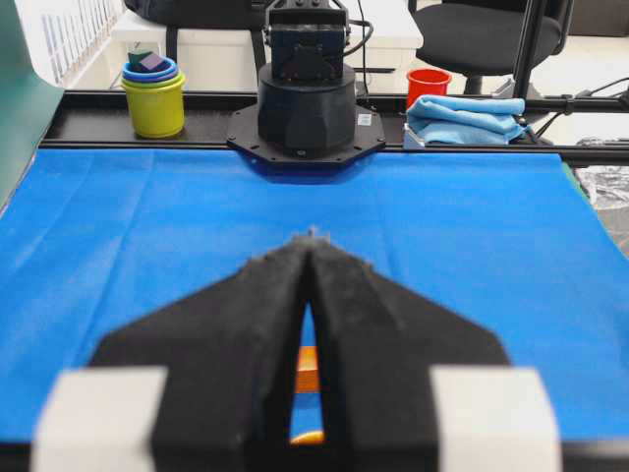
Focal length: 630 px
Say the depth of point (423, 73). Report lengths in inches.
39.5
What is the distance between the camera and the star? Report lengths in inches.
not in the image
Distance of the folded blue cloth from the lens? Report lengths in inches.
35.1
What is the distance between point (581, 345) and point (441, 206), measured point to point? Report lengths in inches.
9.8
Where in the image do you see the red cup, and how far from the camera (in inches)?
(429, 83), 36.9 inches
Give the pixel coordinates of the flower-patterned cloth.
not in the image
